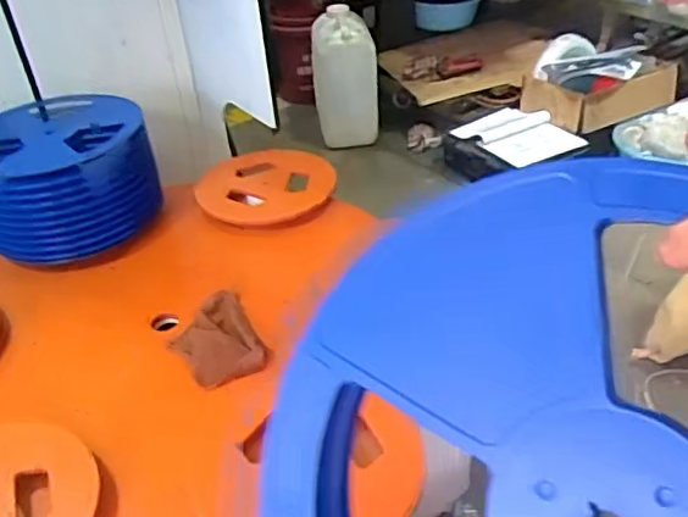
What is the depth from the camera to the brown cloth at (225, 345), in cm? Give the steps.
Edge pixels: (213, 293), (256, 372)
Actual size parallel to the image plane ≈ 13.5 cm
Apparent size = √((256 − 213)² + (372 − 293)²) = 90 px
Focal length ≈ 680 px
Distance = focal length × actual size / apparent size = 680 × 13.5 / 90 = 102.0 cm
